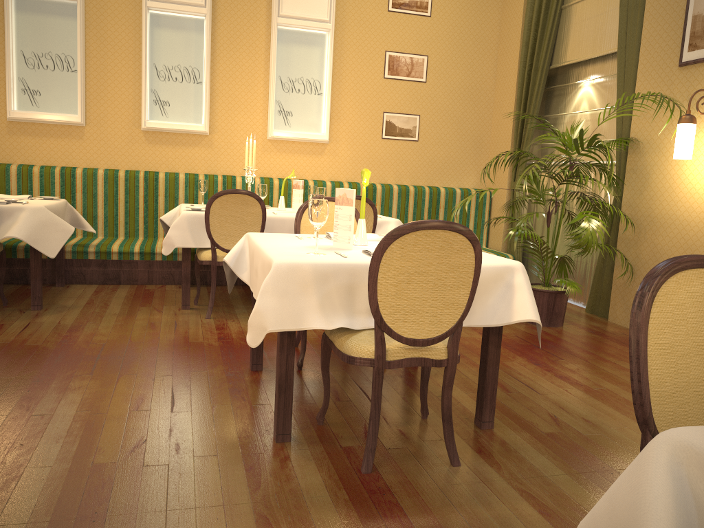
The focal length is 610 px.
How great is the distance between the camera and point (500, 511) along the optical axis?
2049 millimetres

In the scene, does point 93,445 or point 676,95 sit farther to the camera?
point 676,95

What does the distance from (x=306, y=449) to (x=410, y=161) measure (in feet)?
16.3

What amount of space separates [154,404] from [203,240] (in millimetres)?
1971

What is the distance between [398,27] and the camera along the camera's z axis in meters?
6.66

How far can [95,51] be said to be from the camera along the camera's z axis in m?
5.91

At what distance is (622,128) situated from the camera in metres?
5.08

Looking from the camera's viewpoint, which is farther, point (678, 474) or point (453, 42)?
point (453, 42)

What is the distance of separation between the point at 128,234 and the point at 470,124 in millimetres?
3964

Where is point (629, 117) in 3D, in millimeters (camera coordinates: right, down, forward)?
(2264, -1192, 4975)

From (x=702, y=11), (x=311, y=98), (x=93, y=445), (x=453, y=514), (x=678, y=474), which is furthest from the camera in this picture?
(x=311, y=98)

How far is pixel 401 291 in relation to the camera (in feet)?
7.22

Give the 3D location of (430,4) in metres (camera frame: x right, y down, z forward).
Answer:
(0.86, -2.86, 6.72)

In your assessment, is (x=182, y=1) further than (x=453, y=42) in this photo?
No

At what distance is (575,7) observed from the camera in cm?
585

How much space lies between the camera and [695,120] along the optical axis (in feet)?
13.1

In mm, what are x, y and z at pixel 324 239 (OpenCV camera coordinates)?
(-140, -126, 3152)

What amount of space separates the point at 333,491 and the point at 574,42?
5.24 metres

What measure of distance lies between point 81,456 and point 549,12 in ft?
19.2

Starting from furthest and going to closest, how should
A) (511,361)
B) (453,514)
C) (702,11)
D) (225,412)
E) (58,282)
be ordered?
(58,282)
(702,11)
(511,361)
(225,412)
(453,514)

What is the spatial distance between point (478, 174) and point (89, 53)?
171 inches

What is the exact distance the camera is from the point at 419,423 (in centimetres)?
275

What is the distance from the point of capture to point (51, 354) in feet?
11.3
